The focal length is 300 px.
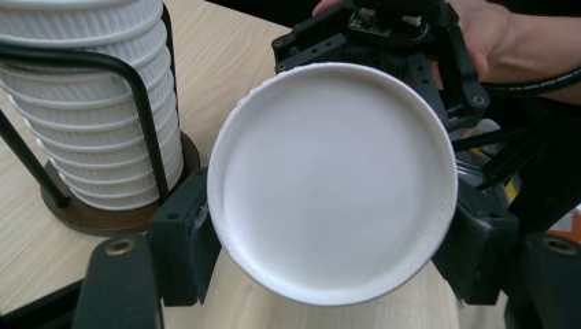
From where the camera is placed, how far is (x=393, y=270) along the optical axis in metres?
0.072

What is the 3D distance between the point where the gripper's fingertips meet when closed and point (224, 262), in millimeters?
122

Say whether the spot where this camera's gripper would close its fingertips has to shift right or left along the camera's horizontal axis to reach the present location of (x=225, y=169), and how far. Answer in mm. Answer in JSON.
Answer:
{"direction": "left", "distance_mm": 26}

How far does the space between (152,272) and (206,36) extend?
40.1 centimetres

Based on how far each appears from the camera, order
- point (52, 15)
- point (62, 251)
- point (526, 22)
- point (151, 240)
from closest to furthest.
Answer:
1. point (151, 240)
2. point (52, 15)
3. point (62, 251)
4. point (526, 22)

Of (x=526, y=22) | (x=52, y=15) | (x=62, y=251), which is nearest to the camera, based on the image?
(x=52, y=15)

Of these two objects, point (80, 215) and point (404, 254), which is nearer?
point (404, 254)

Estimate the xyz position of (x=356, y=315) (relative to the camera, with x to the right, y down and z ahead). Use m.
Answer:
(0.044, 0.102, 0.199)

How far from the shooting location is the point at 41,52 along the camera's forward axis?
11.1cm

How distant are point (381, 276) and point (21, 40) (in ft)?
0.484

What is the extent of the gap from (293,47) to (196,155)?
0.383 ft

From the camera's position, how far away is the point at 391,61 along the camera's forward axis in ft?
0.575

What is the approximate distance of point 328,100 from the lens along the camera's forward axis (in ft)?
0.234

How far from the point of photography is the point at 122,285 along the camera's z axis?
54 mm

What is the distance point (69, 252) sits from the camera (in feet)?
0.618

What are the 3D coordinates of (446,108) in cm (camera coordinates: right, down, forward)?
(8.8, -3.1, 16.7)

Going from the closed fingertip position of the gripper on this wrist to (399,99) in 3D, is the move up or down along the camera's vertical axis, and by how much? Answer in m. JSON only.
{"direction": "up", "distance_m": 0.023}

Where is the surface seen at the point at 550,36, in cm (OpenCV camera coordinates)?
(19.8, -9.8, 22.5)

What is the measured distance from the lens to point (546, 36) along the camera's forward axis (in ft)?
0.739

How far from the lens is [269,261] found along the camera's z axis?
0.073 meters

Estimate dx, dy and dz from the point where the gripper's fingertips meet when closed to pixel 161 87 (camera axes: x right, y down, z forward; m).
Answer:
(-0.081, -0.050, 0.049)

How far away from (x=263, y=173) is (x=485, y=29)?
0.683 ft

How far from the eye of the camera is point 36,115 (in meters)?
0.140

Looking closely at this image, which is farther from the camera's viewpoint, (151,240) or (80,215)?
(80,215)

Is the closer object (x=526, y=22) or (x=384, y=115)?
(x=384, y=115)

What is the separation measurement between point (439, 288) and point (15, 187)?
1.040 ft

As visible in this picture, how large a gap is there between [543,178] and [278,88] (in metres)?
0.475
